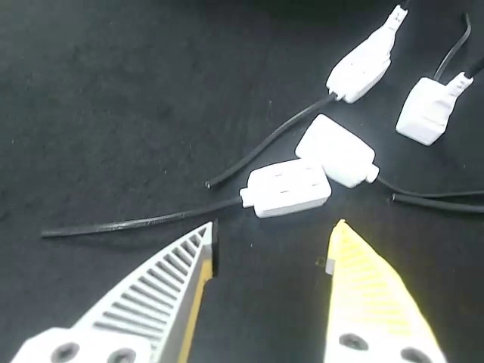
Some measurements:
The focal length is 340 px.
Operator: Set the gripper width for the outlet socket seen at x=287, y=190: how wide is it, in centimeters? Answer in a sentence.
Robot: The outlet socket seen at x=287, y=190 has a width of 3.4 cm.
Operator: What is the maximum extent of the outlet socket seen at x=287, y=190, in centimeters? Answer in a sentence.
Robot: Along its longest axis, the outlet socket seen at x=287, y=190 measures 5.6 cm.
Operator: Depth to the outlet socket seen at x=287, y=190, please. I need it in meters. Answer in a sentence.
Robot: The outlet socket seen at x=287, y=190 appears at a camera distance of 0.211 m.
